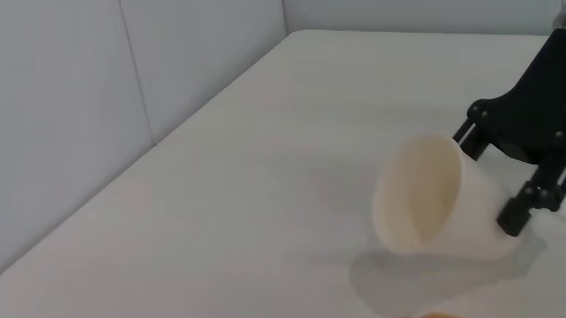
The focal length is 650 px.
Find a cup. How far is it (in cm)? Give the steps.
Pixel: (436, 204)
Edges: (374, 191), (507, 202)
Size in pixels = √((507 − 374)² + (202 − 191)²) = 133 px
Physical size ≈ 8.4 cm
Distance from the camera = focal length × physical size ÷ size in pixels = 650 × 8.4 ÷ 133 = 41.1 cm
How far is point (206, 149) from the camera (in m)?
0.645
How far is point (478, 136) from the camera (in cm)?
43.7
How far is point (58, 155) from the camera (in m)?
0.538
